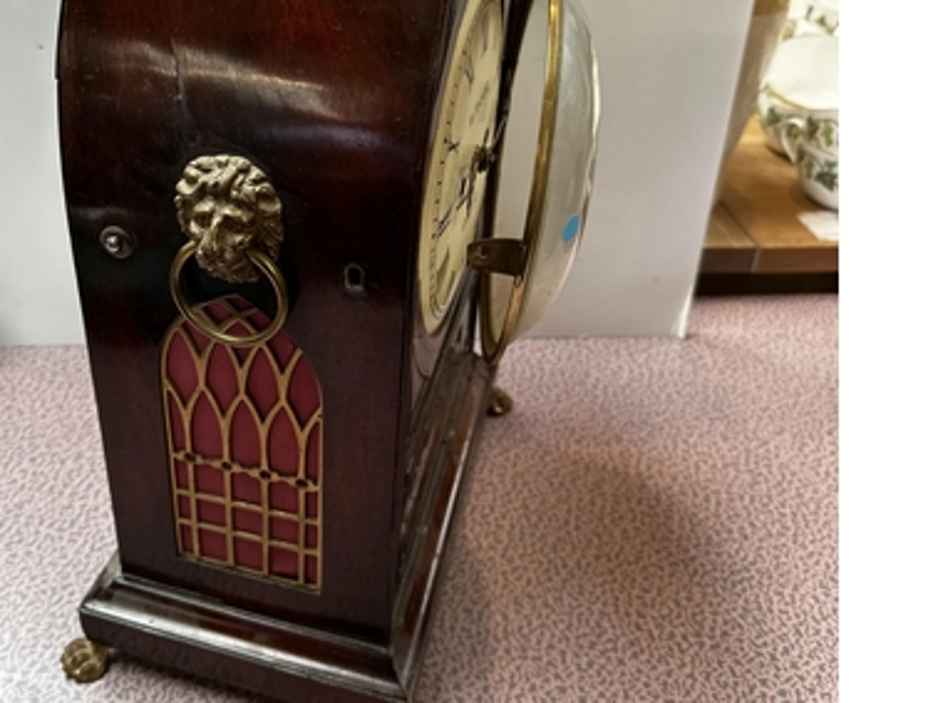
(1) Which sits in front relative to the camera, the clock dial near column 460, row 150 or the mahogany clock case near column 333, row 98? Tell me briefly.
Solution: Should be the mahogany clock case.
(2) Checking: how far is the mahogany clock case near column 333, row 98 from the brass gothic lattice inlay near column 244, row 448? Tell me briefly.
Solution: Approximately 0.196 metres.
(3) Give an estimate of the distance between the stepped wooden base near column 294, row 642 and the clock dial near column 460, row 150. Tell me briefly.
Solution: Roughly 0.266 metres.
(4) Can you tell how far the brass gothic lattice inlay near column 244, row 448 is from the camera? Answer in a sentence.
Solution: Its depth is about 0.624 metres.
(5) In this image, is the surface at column 281, row 662 over 0.5 metres away from the camera? (yes/no)
Solution: Yes.
(6) I want to know how far the stepped wooden base near column 294, row 642 is from the camera. Tell me briefly.
Solution: 0.661 metres.
(7) Does the surface at column 184, row 281 or the surface at column 85, row 657 sit farther from the camera? Answer in a sentence.
Solution: The more distant is the surface at column 85, row 657.
(8) Please tell me the depth of the surface at column 691, row 448 as seen from the camera. Tell me briefly.
Solution: 0.894 metres or so.
